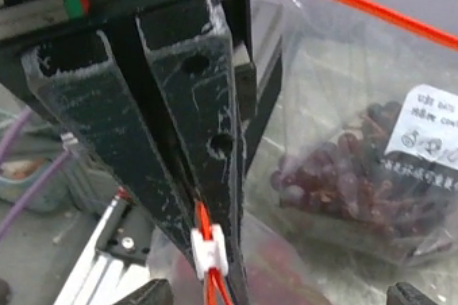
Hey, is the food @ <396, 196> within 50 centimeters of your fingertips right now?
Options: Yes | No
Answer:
Yes
